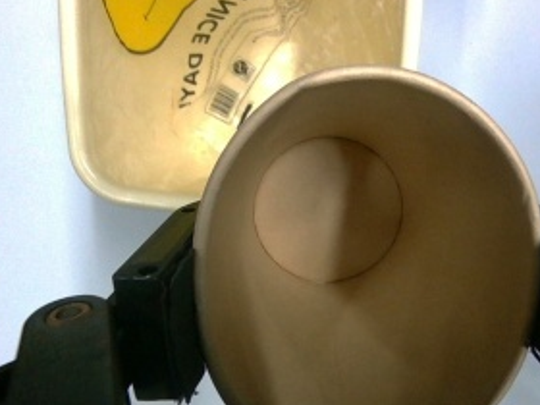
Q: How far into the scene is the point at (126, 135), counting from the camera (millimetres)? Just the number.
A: 241
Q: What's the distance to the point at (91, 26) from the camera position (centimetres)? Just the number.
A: 21.0
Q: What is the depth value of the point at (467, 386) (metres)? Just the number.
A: 0.074
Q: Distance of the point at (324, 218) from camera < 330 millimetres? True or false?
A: True
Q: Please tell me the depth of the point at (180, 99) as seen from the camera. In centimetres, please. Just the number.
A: 28.4
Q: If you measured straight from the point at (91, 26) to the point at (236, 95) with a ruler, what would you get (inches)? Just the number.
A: 4.5
